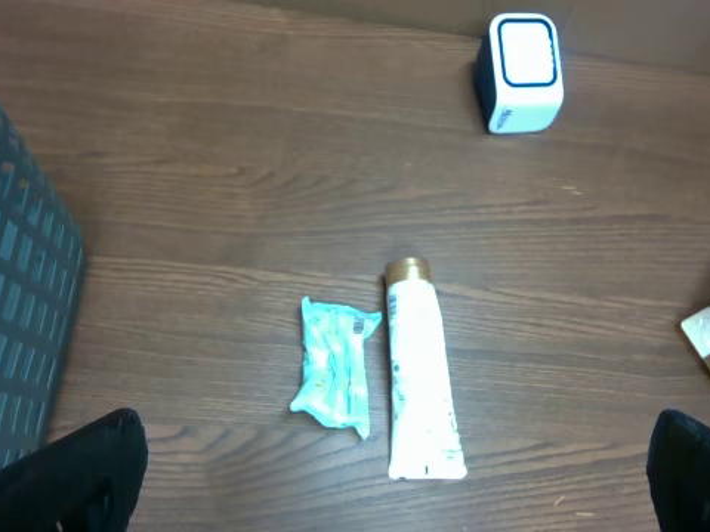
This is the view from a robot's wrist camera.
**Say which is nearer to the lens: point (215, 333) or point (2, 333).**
point (2, 333)

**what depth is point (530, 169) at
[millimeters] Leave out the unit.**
598

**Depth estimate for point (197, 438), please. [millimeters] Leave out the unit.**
458

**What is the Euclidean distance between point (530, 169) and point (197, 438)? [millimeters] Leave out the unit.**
487

